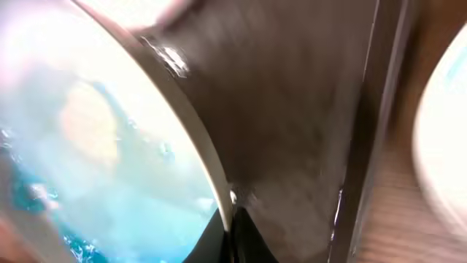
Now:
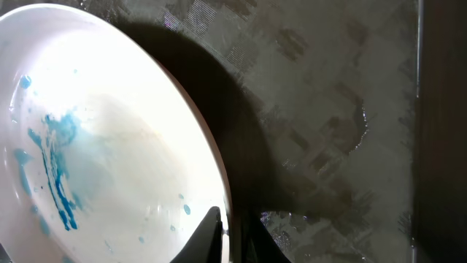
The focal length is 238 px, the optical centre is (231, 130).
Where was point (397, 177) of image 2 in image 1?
[346, 130]
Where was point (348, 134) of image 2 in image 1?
[327, 104]
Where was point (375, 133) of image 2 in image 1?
[340, 105]
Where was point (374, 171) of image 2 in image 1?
[336, 125]
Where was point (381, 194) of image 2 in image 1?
[337, 138]
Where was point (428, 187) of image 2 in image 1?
[359, 136]
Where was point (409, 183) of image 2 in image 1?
[351, 133]
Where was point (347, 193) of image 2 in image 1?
[320, 136]
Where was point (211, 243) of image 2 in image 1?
on the gripper
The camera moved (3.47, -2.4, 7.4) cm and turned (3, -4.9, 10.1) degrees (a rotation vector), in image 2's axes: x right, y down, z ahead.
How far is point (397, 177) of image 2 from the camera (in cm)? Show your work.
Match in image 1: (346, 130)
Lens distortion: small
With the camera's turn undone = (346, 130) rotated by (-3, 4.9, -10.1) degrees = (371, 120)
Disparity in y = 120 - 177 = -57 px
Pixels from centre = 120 - 130 = -10 px
Depth = (focal length × move down - pixels from centre × move ahead) / disparity = (238 × (-2.4) - (-10) × 7.4) / (-57) = (-571.2 - (-74)) / (-57) = -497.2 / (-57) = 8.7 cm
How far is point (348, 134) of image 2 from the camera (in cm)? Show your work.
Match in image 1: (327, 104)
Lens distortion: small
With the camera's turn undone = (327, 104) rotated by (-3, 4.9, -10.1) degrees = (346, 97)
Disparity in y = 97 - 134 = -37 px
Pixels from centre = 97 - 130 = -33 px
Depth = (focal length × move down - pixels from centre × move ahead) / disparity = (238 × (-2.4) - (-33) × 7.4) / (-37) = (-571.2 - (-244.2)) / (-37) = -327 / (-37) = 8.8 cm
